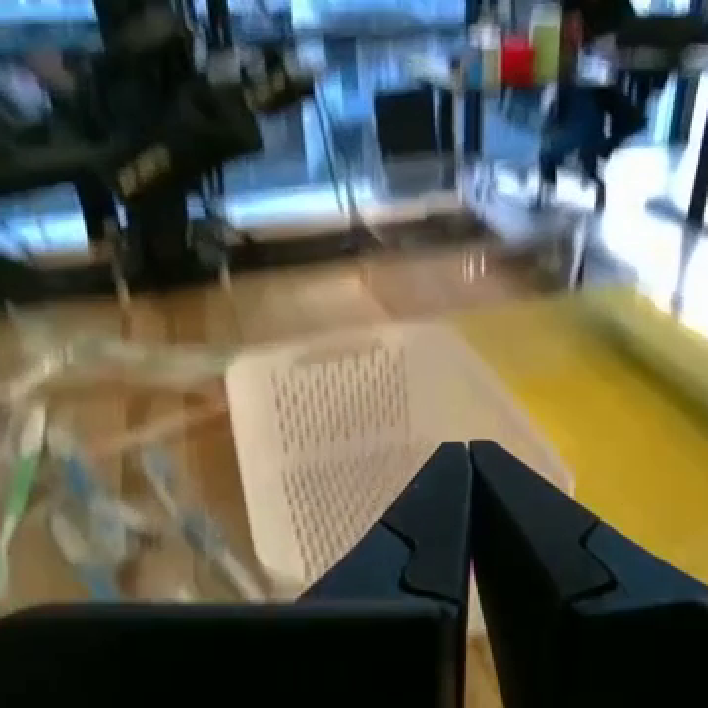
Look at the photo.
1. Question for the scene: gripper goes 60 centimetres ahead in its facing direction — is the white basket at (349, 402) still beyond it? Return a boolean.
False
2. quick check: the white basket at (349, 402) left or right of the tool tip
Left!
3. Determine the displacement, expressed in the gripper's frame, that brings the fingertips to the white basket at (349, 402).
5.9 centimetres left, 12.9 centimetres down, 30.3 centimetres forward
